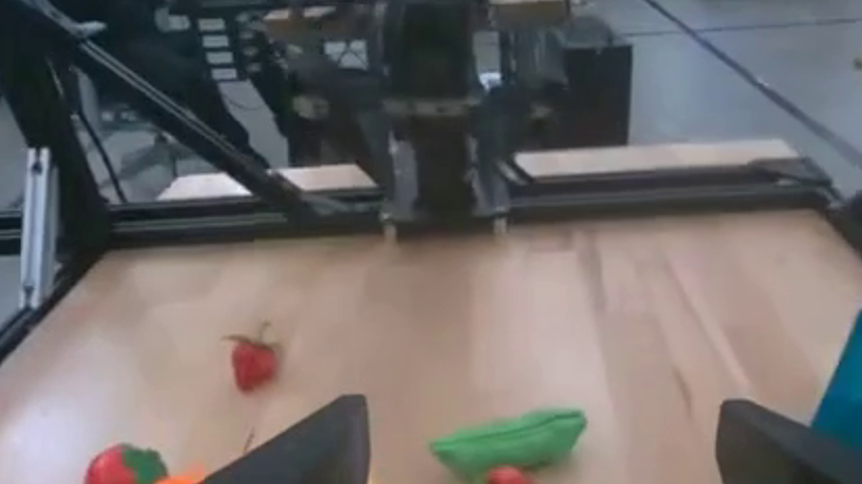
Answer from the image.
Q: Is the green pea pod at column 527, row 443 the wrong answer to 'which is more to the right in this image, the green pea pod or the red fruit at column 128, row 468?'
Answer in JSON.
A: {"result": "no"}
Q: Suppose an object were set at the exact midpoint of the red fruit at column 128, row 468 and the green pea pod. Would it show up left of the red fruit at column 128, row 468 in the image? Answer in JSON.
A: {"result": "no"}
